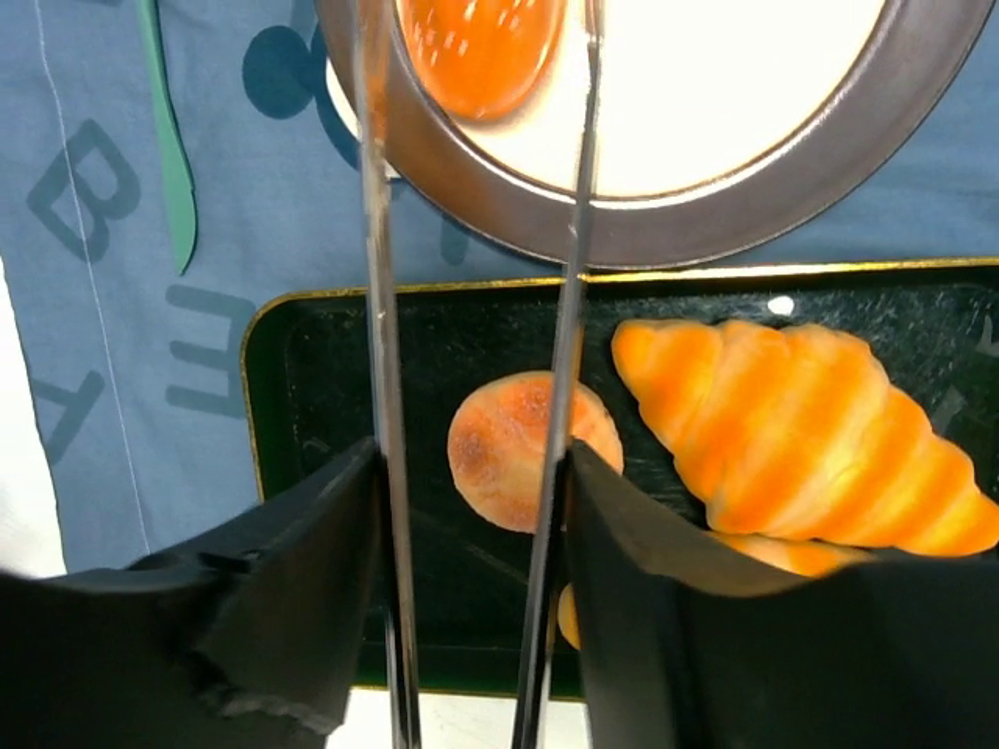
By how much should the gripper move forward to bring its tips level with the bread?
=> Still 125 millimeters.
